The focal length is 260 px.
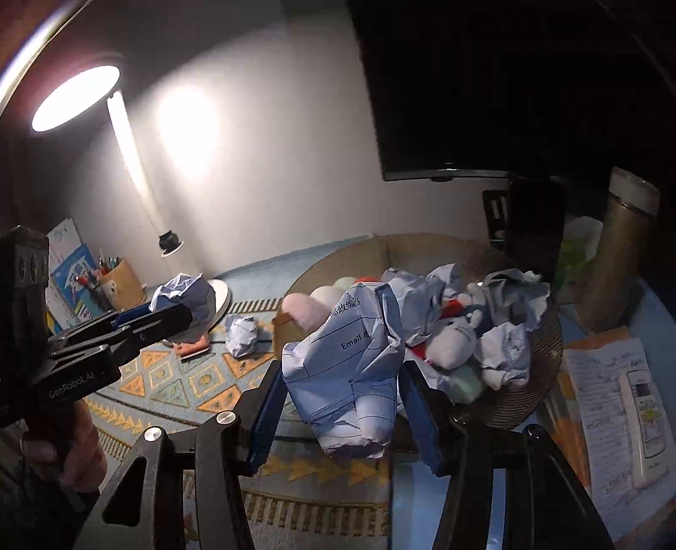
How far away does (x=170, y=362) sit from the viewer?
0.330 meters

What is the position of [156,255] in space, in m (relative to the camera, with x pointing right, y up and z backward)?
(-0.409, 0.097, -0.468)

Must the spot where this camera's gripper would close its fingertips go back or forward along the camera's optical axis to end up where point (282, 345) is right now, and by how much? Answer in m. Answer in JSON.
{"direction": "forward", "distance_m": 0.094}

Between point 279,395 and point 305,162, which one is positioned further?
point 305,162

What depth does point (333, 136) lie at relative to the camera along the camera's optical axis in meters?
0.315

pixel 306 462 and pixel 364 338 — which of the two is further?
pixel 306 462

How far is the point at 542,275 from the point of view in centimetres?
25.6

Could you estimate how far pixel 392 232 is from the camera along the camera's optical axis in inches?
15.76

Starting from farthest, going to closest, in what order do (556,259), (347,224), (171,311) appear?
(347,224)
(556,259)
(171,311)

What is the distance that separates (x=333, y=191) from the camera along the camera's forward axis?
0.367 m

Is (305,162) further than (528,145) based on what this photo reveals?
Yes

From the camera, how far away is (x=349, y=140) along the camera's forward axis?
12.45 inches

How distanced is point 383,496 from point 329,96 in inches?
17.79

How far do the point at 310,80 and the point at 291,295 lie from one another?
295 mm

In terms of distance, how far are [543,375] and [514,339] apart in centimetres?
4.0

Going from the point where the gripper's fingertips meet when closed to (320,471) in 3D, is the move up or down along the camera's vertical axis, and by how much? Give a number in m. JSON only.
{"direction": "down", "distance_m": 0.113}

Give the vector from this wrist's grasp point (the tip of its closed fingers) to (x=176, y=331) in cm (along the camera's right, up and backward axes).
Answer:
(-11.1, 1.5, -1.8)

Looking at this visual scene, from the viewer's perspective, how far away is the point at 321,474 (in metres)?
0.188

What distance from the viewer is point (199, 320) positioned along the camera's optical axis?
172mm

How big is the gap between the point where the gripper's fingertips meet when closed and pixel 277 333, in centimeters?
11.7

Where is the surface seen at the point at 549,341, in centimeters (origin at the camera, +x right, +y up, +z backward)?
(17.9, -3.6, -16.8)

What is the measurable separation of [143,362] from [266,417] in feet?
1.339

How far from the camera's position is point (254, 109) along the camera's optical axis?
289 mm

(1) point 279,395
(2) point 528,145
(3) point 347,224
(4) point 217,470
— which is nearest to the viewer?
(4) point 217,470

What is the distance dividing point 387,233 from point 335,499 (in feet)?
1.198

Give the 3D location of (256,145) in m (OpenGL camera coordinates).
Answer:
(-0.126, 0.231, -0.327)

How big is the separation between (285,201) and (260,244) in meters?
0.095
